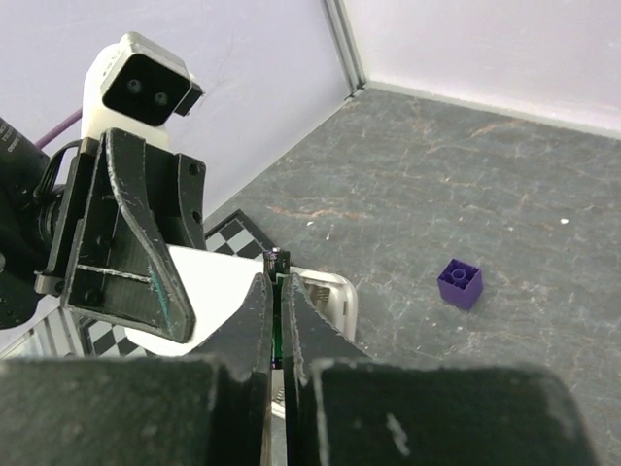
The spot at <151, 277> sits 8 inches from the camera.
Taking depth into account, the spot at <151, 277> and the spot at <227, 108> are 25 inches apart.
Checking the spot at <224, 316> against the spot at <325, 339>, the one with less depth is the spot at <325, 339>.
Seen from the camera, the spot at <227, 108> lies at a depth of 30 inches.
